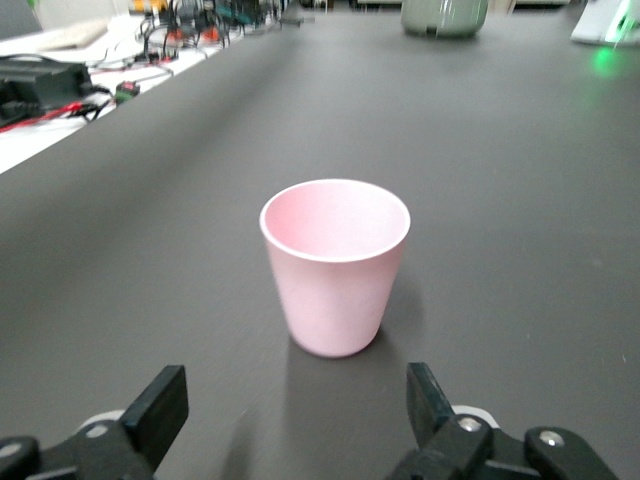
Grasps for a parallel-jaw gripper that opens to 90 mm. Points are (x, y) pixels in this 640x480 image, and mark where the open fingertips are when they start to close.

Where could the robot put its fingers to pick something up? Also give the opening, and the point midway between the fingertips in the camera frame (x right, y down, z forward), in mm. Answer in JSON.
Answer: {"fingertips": [[252, 256], [416, 257]], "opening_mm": 90, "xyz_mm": [6, 7, 212]}

